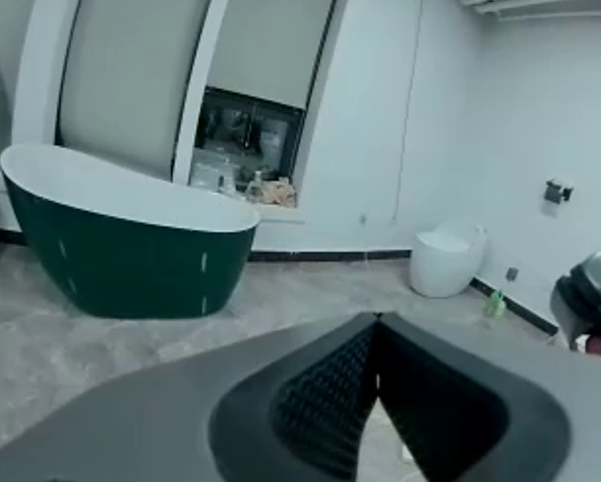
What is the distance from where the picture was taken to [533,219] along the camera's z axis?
183.7 centimetres

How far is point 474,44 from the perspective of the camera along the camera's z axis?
2027mm

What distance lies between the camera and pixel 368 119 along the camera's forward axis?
207.2 cm

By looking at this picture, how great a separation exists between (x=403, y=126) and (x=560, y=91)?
131.2cm

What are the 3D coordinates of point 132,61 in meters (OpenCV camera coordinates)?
(-1.095, -1.025, 1.579)

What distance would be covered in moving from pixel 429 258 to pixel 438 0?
2.162 metres

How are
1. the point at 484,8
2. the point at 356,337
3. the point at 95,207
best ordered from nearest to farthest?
the point at 356,337
the point at 95,207
the point at 484,8

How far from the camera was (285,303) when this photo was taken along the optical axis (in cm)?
186.0

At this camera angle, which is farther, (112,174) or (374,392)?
(112,174)

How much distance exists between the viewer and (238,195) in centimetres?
213.3

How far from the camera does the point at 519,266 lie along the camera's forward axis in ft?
6.456

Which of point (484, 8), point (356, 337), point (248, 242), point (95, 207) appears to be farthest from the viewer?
point (484, 8)

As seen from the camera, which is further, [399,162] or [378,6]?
[399,162]

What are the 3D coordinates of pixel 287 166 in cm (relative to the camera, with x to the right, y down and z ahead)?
(-10.9, -56.6, 226.4)

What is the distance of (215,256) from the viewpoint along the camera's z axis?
1425 millimetres

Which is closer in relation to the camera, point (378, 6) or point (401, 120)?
point (378, 6)

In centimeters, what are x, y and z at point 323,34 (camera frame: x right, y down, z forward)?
(10.5, -148.7, 183.8)

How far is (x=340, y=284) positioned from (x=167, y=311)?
3.818ft

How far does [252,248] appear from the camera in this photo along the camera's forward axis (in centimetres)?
223.0

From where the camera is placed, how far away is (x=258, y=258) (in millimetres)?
2264

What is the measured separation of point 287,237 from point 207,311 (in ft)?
2.898

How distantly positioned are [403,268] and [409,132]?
120.3cm

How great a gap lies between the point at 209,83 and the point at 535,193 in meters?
2.512
